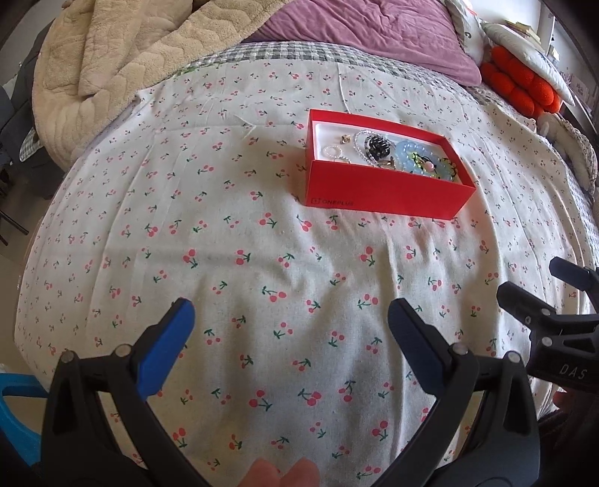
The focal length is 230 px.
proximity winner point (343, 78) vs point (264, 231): Point (264, 231)
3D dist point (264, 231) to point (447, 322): 19.0 centimetres
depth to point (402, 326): 9.0 centimetres
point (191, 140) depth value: 26.7 centimetres
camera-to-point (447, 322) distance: 16.5 centimetres
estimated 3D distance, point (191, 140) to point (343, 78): 28.2 centimetres
